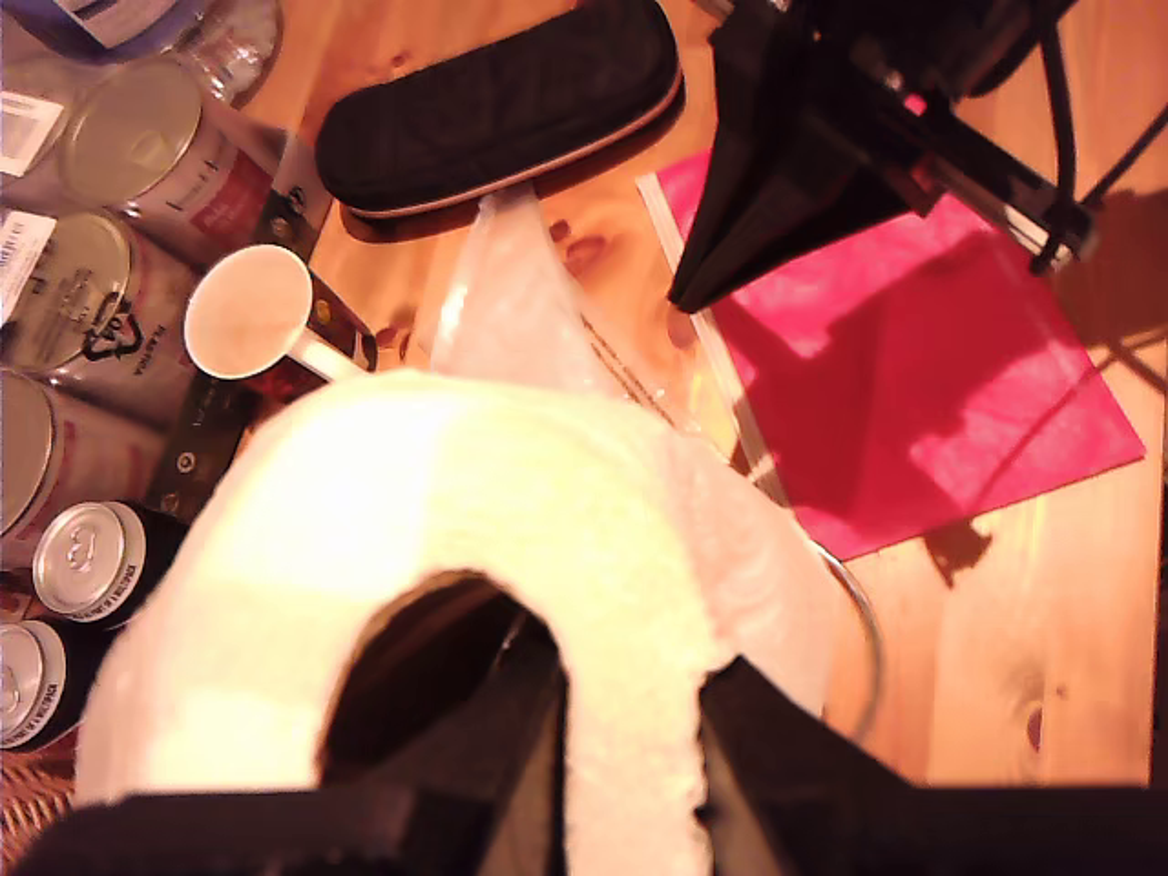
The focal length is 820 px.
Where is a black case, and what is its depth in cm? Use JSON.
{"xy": [524, 104], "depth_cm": 49.9}
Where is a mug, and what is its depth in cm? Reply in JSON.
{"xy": [265, 327], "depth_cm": 46.4}
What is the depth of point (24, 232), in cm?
47.6
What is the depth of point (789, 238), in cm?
28.2
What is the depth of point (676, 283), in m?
0.29
